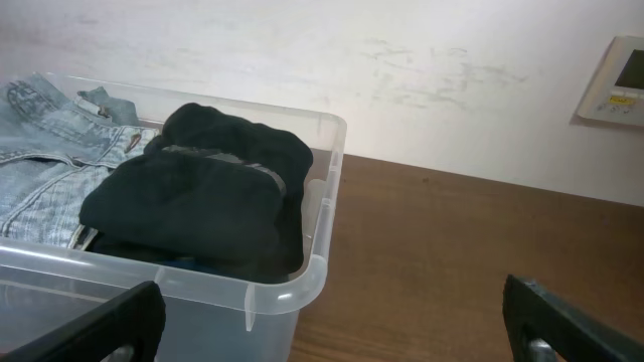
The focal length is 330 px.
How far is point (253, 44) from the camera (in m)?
0.573
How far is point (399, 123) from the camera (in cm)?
59.9
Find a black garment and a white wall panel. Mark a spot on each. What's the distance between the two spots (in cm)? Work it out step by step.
Black garment: pixel (202, 195), depth ≈ 19.9 cm
White wall panel: pixel (614, 79), depth ≈ 50.9 cm
Gap across the image ≈ 56.1 cm
Depth gap = 50.9 − 19.9 = 31.0 cm
Total distance = √(gap across the image² + depth gap²) = √(56.1² + 31.0²) = 64.1 cm
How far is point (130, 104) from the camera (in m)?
0.387
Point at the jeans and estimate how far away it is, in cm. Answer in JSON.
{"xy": [45, 161], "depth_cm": 27.0}
